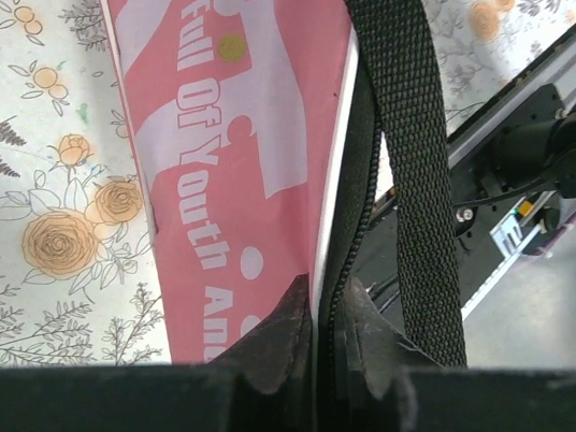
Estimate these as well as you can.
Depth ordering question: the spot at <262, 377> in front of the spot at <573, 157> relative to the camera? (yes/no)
Yes.
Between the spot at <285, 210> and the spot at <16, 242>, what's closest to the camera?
The spot at <285, 210>.
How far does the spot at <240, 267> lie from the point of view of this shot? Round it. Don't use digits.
Eighteen centimetres.
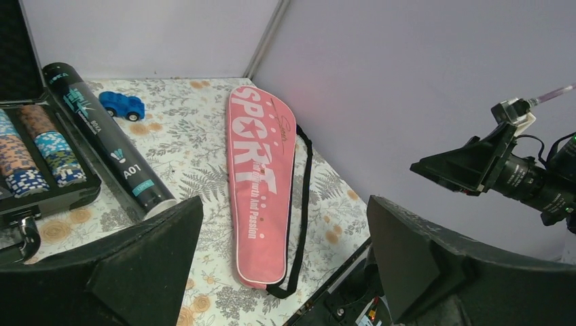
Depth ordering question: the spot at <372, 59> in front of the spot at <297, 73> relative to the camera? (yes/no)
Yes.
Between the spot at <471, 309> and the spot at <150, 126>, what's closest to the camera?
The spot at <471, 309>.
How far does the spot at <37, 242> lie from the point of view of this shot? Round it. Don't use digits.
Forty-one centimetres.
